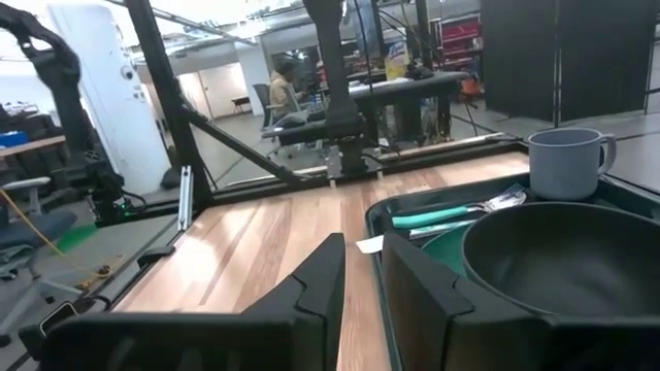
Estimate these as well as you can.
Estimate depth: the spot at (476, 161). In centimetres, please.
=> 74 cm
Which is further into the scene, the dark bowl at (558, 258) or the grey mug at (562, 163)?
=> the grey mug
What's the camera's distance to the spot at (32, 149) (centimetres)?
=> 340 cm
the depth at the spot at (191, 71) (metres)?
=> 4.76 m
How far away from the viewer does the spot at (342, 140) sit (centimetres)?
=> 76 cm
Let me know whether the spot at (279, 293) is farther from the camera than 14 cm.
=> no
